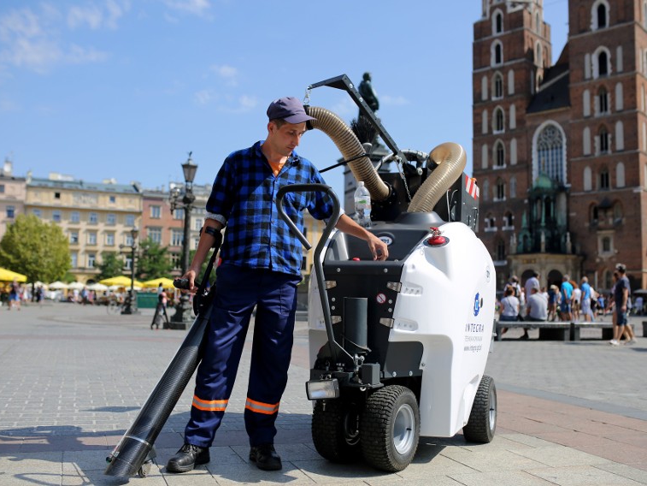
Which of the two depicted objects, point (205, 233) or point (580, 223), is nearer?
point (205, 233)

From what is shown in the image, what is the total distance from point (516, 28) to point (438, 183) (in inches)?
2504

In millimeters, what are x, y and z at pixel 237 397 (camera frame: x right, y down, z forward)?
(-765, 1369, 6040)

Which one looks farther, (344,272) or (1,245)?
(1,245)

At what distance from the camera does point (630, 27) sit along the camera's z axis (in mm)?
54522

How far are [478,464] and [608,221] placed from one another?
56.2 metres

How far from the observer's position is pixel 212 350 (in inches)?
136

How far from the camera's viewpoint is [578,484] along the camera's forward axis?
317cm

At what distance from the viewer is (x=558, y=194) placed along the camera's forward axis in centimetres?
5769

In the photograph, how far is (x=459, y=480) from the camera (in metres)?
3.22

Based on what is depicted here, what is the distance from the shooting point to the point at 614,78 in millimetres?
55226

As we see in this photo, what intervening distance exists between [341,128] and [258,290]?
1166mm

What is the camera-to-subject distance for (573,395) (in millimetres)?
6580

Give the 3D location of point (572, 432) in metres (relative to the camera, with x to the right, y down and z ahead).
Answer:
(1.67, 1.27, 4.54)

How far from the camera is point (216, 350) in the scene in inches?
136

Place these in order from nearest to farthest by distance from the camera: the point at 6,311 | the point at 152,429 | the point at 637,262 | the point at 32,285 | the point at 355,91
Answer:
the point at 152,429
the point at 355,91
the point at 6,311
the point at 637,262
the point at 32,285

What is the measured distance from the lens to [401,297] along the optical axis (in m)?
3.40

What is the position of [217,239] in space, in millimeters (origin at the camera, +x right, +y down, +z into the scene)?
(-572, -21, 3679)

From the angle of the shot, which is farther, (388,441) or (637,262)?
(637,262)

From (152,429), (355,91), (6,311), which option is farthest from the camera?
(6,311)

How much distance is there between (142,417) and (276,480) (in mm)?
691

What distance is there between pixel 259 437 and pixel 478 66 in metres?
64.7

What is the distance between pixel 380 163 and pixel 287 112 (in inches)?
49.8
